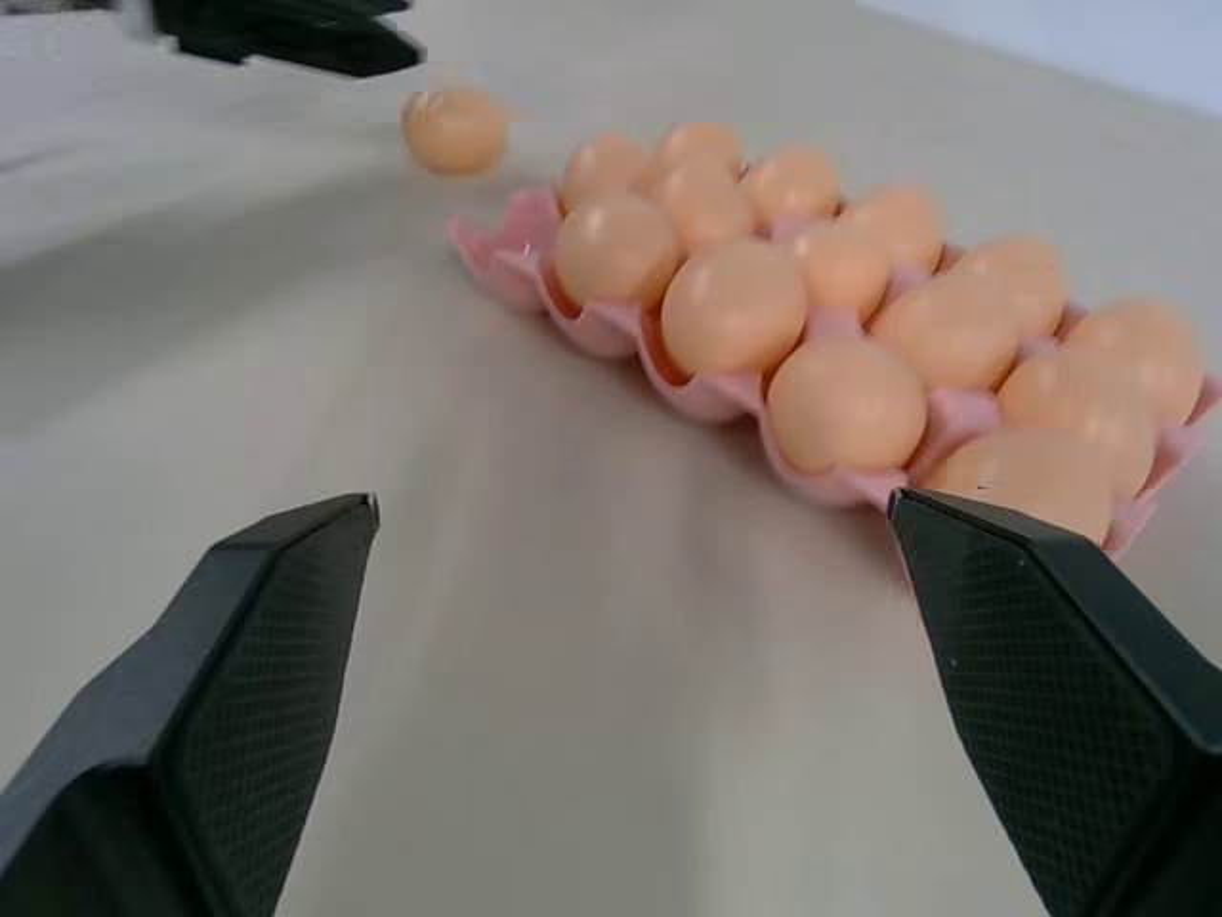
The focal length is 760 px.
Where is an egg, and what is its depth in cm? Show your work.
Position in the image: (846, 402)
Edge pixels: (769, 408), (925, 398)
Span in the image = √((925 - 769)² + (408 - 398)²) = 156 px
Actual span ≈ 4.0 cm
Depth = focal length × actual span / span in the image = 760 × 4.0 / 156 = 19.5 cm
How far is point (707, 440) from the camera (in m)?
0.235
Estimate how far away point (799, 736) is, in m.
0.162
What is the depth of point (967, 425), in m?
0.189
